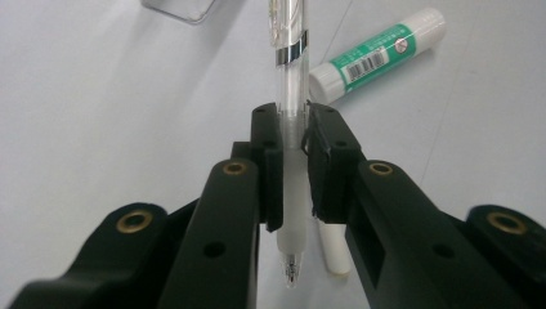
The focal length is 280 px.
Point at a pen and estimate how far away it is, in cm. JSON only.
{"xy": [292, 113], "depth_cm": 9.3}
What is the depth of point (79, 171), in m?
0.19
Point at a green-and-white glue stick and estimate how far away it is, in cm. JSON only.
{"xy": [341, 74], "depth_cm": 17.5}
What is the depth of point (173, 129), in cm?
19.6
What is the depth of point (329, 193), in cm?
8.6
